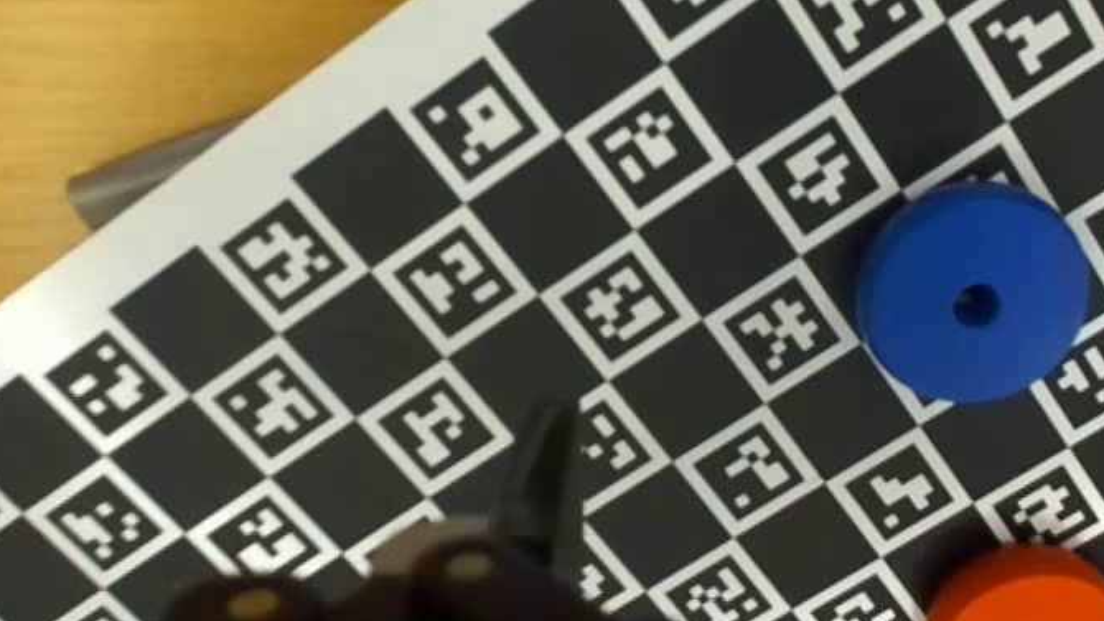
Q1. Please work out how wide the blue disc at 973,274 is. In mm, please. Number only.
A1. 37

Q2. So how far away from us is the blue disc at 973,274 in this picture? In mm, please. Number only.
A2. 196

